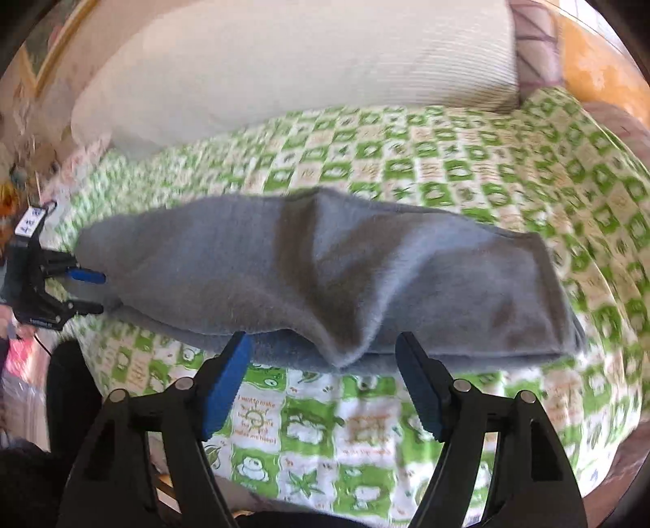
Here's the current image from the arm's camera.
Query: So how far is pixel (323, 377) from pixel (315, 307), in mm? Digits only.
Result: 50
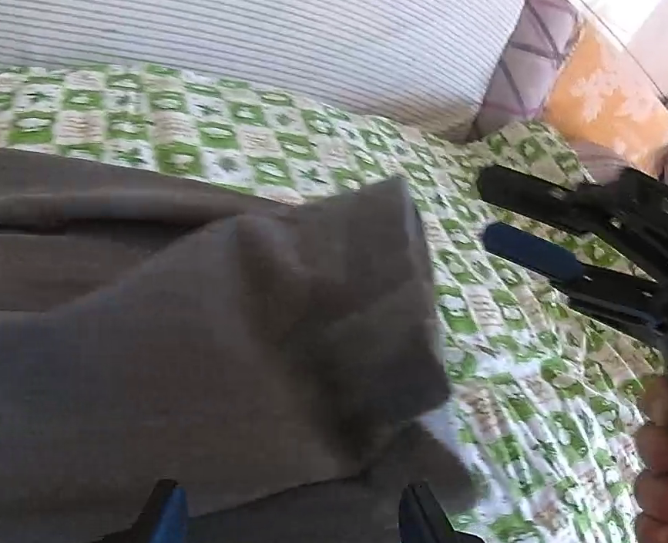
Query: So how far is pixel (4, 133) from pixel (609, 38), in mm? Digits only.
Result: 991
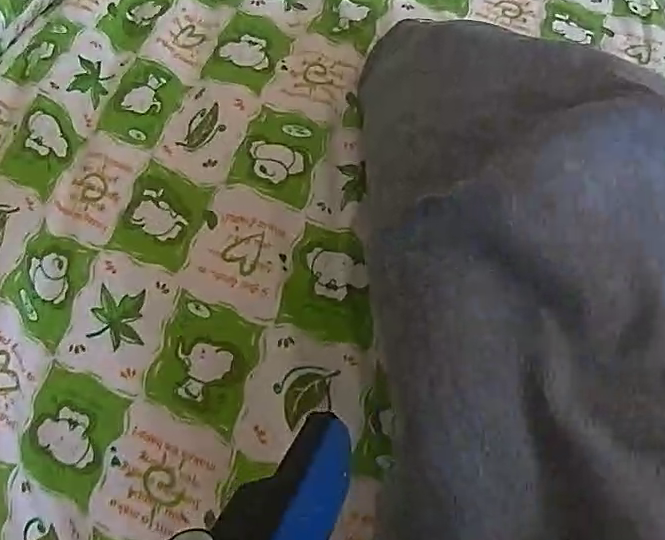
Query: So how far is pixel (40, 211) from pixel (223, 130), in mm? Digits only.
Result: 83
